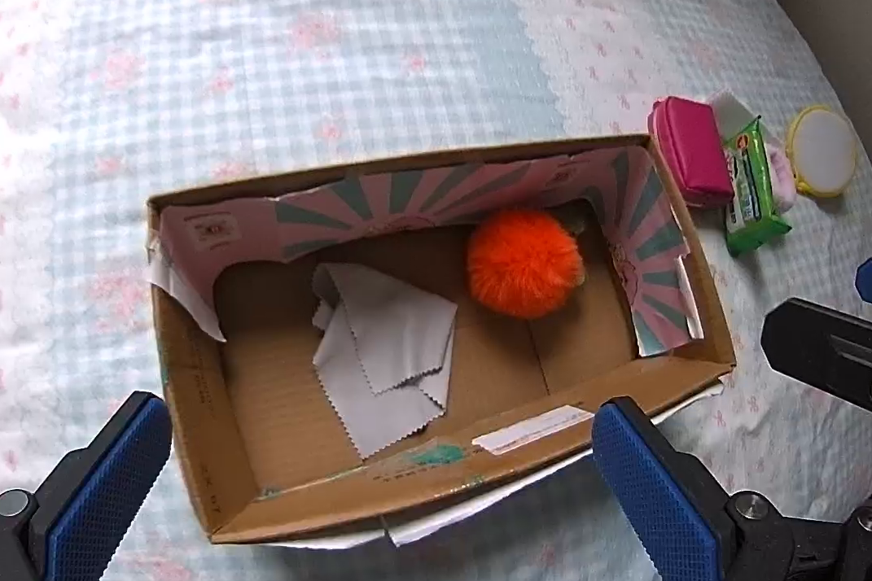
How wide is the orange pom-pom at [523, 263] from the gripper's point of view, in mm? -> 76 millimetres
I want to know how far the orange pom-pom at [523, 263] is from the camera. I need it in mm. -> 298 millimetres
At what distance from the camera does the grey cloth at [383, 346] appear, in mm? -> 327 millimetres
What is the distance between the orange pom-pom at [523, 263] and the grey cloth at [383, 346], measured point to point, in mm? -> 106 millimetres
